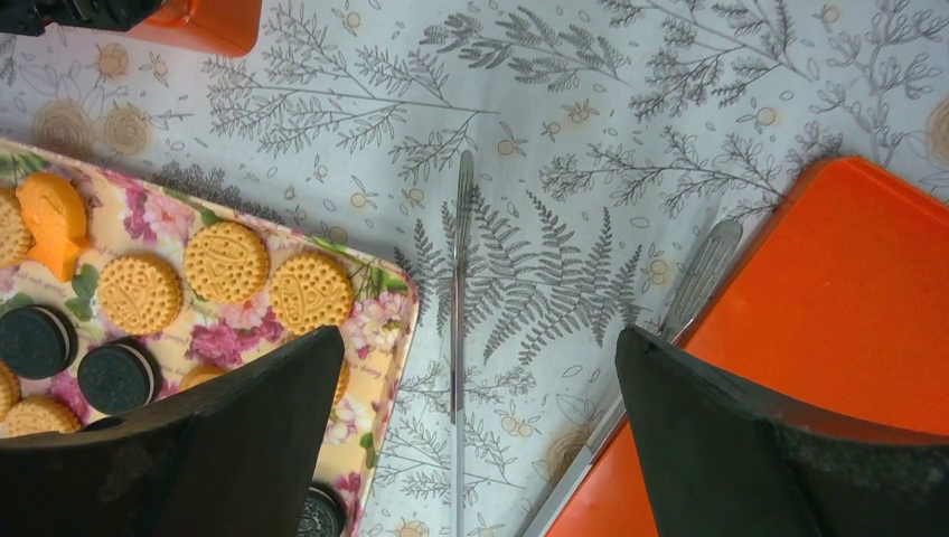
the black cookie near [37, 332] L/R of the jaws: left
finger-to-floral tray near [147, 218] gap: 25 cm
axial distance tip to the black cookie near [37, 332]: 8 cm
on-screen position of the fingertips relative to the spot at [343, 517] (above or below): above
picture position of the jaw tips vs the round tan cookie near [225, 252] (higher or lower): lower
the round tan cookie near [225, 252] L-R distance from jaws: 14 cm to the left
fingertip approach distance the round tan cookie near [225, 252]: 10 cm
